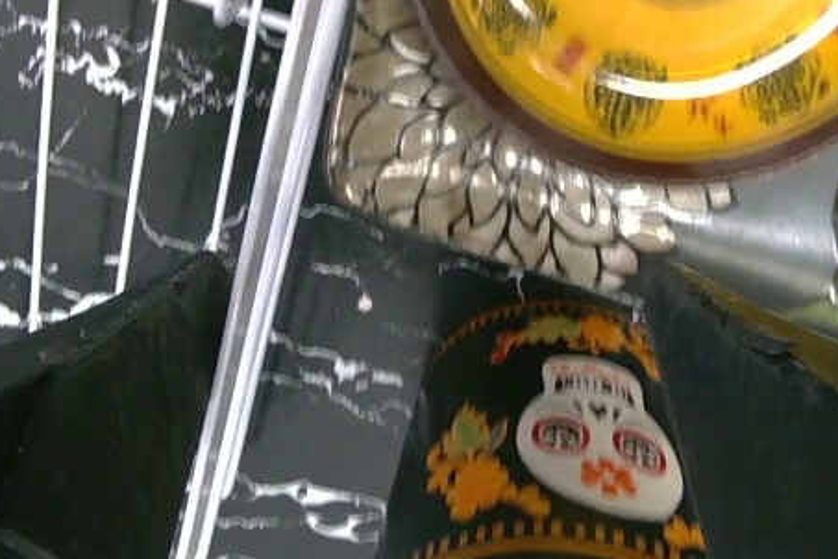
- Does the ray from the fingers go within 2 cm of the black plate at [467, 174]? (yes/no)
- no
- Please report the distance between the fingertips and the mug at [561, 454]. Report lengths in cm. Tell me briefly.
- Looks like 6.4 cm.
- Report the distance the black plate at [467, 174] lies ahead of the fingertips along the gripper's heading. Report lengths in cm. Tell me briefly.
- 6.2 cm in the pointing direction.
